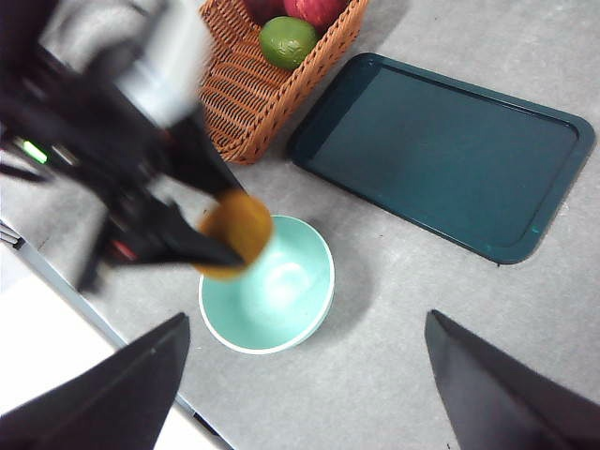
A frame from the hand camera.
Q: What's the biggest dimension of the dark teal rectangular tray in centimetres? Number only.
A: 26.7
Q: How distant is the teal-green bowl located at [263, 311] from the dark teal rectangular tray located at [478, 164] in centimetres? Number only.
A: 24.7
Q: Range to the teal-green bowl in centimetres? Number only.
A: 40.0
